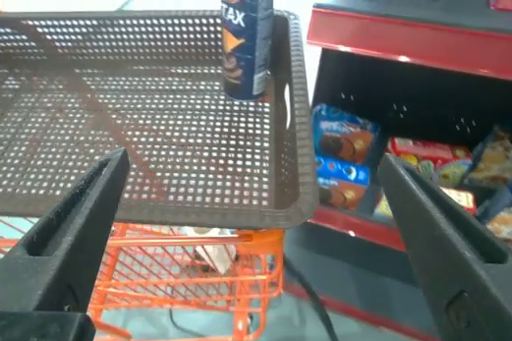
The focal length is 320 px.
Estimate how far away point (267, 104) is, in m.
0.442
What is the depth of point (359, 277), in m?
0.960
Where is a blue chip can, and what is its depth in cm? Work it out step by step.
Location: (246, 49)
Edges: (223, 50), (269, 50)
Span in pixels = 269 - 223 = 46 px
Real span ≈ 5.6 cm
Distance from the camera = focal length · real span / span in pixels = 320 · 5.6 / 46 = 39.0 cm
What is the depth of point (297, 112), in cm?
32.9
